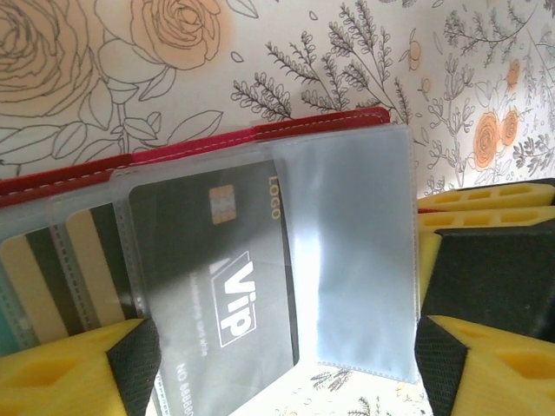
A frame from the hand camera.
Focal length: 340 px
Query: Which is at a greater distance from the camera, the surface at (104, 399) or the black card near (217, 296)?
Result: the black card near (217, 296)
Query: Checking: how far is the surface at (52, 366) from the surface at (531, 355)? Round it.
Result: approx. 10 centimeters
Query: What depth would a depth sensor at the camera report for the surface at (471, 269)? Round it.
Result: approx. 10 centimeters
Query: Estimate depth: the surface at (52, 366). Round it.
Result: approx. 7 centimeters
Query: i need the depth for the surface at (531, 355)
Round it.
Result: approx. 7 centimeters
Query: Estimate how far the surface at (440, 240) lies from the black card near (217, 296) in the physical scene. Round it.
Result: approx. 7 centimeters
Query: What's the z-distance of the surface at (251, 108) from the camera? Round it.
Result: approx. 12 centimeters
